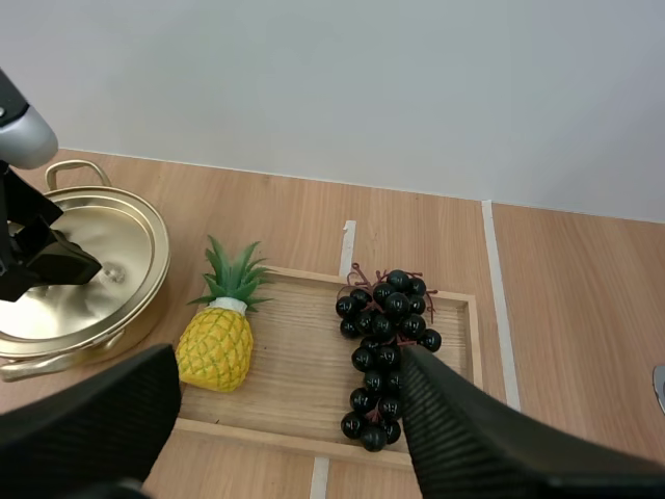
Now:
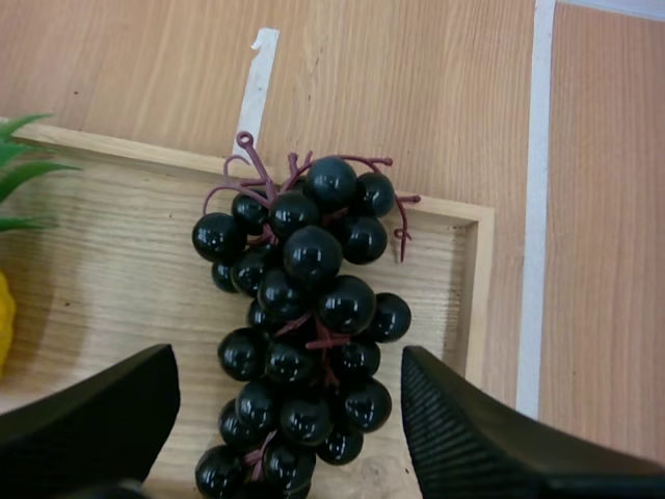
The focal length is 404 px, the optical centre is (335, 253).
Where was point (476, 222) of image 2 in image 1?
[467, 303]
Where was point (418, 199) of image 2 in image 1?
[436, 291]
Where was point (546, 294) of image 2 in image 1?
[512, 342]
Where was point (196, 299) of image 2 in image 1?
[329, 345]
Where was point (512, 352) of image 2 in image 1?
[499, 373]
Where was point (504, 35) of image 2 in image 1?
[468, 219]
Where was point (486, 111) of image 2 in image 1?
[465, 254]
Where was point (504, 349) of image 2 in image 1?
[494, 372]
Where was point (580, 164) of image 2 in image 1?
[519, 277]
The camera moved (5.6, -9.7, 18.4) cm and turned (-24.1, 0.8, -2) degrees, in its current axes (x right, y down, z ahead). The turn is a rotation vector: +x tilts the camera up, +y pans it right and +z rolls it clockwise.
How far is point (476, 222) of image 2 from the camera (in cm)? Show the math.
Same point in image 1: (467, 303)
Lens distortion: small
Without the rotation = (467, 303) rotated by (24.1, -0.8, 2) degrees = (466, 134)
Parallax in y = 134 - 222 = -88 px
Pixels from centre = 134 - 253 = -119 px
Depth = (focal length × move down - pixels from centre × move ahead) / parallax = (404 × (-9.7) - (-119) × 18.4) / (-88) = (-3918.8 - (-2189.6)) / (-88) = -1729.2 / (-88) = 19.7 cm
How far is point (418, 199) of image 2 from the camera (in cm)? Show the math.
Same point in image 1: (436, 291)
Lens distortion: small
Without the rotation = (436, 291) rotated by (24.1, -0.8, 2) degrees = (436, 120)
Parallax in y = 120 - 199 = -79 px
Pixels from centre = 120 - 253 = -133 px
Depth = (focal length × move down - pixels from centre × move ahead) / parallax = (404 × (-9.7) - (-133) × 18.4) / (-79) = (-3918.8 - (-2447.2)) / (-79) = -1471.6 / (-79) = 18.6 cm
